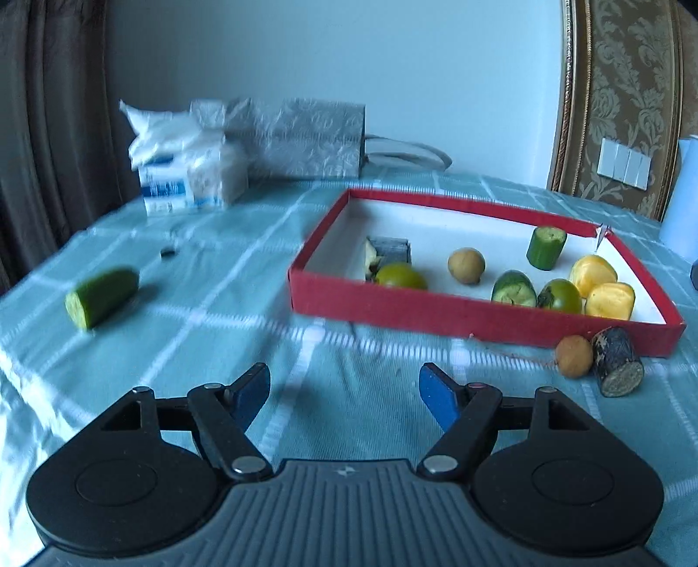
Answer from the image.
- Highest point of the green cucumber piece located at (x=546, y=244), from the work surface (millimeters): 38
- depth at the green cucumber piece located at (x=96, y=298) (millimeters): 190
